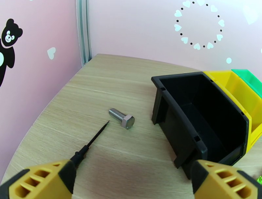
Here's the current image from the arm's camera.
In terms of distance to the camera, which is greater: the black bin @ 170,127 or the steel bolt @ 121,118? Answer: The steel bolt, by depth.
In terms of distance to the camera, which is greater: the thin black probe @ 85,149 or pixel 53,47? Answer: Pixel 53,47, by depth.
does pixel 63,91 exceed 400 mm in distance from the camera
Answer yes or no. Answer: No.
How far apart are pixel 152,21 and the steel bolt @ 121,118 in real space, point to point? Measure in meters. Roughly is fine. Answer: Roughly 0.31 m.
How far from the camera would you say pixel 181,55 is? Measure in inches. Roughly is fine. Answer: It's about 16 in away.
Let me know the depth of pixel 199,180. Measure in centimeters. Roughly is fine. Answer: It's 8 cm away.
